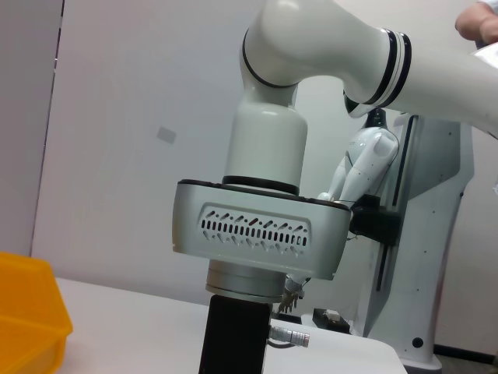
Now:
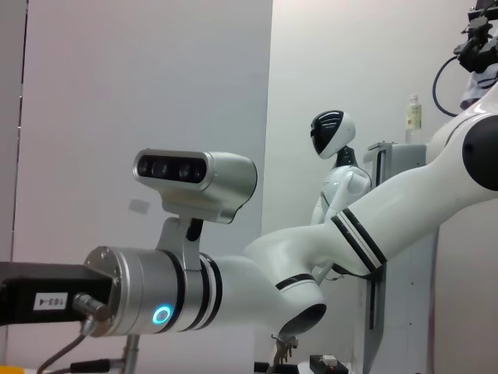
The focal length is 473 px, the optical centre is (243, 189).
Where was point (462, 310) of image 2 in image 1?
[471, 285]
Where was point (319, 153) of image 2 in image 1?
[349, 111]
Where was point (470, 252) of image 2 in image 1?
[489, 229]
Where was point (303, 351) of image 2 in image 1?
[308, 305]
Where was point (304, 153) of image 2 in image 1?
[334, 111]
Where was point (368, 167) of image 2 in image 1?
[398, 130]
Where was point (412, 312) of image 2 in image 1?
[420, 279]
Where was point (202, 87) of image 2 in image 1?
[241, 22]
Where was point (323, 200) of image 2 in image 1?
[347, 160]
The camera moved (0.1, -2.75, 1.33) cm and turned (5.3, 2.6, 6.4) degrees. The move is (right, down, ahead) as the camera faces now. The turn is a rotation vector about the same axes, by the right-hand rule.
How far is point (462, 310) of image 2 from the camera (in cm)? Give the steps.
Same point in image 1: (471, 285)
Lens distortion: small
With the camera's turn undone = (471, 285) rotated by (-5.3, -2.6, -6.4) degrees = (461, 304)
Parallax in y = 304 - 310 = -6 px, too small to triangulate
Depth by eye ≈ 262.9 cm
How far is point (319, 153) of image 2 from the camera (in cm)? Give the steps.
Same point in image 1: (349, 111)
Lens distortion: small
With the camera's turn undone = (349, 111) rotated by (-5.3, -2.6, -6.4) degrees = (319, 146)
Parallax in y = 146 - 153 = -7 px, too small to triangulate
Depth by eye ≈ 211.6 cm
